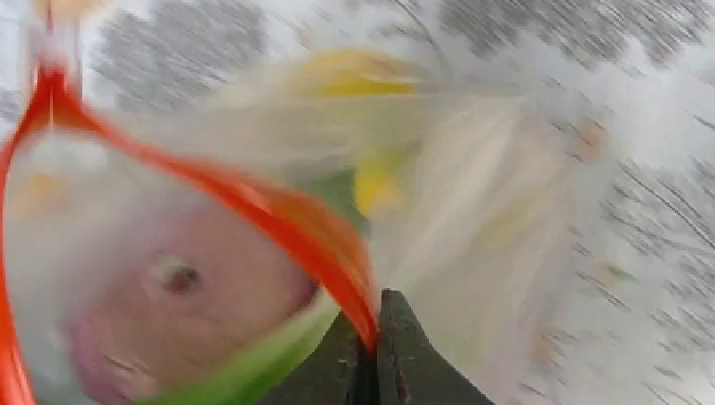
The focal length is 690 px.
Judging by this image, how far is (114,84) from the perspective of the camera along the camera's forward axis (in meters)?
0.46

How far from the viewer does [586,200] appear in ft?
0.91

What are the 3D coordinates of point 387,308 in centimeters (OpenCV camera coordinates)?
(0.6, 2.0, 13.0)

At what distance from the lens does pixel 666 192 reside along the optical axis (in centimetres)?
26.2

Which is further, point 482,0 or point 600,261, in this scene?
point 482,0

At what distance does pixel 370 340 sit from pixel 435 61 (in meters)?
0.23

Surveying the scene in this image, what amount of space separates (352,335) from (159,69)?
14.05 inches

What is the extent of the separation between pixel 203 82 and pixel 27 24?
200 mm

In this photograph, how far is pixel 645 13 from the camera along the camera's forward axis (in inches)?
10.71

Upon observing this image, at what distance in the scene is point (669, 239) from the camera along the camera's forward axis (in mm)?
259

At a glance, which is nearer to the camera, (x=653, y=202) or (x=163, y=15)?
(x=653, y=202)

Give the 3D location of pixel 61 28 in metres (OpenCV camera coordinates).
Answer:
(-0.208, -0.123, 0.496)

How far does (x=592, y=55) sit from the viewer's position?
28.3cm

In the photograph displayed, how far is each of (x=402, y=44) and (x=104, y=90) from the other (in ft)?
0.74

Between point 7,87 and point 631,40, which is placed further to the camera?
point 7,87

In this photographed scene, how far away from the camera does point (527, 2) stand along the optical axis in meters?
0.30

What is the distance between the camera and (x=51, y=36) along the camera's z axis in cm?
50.2
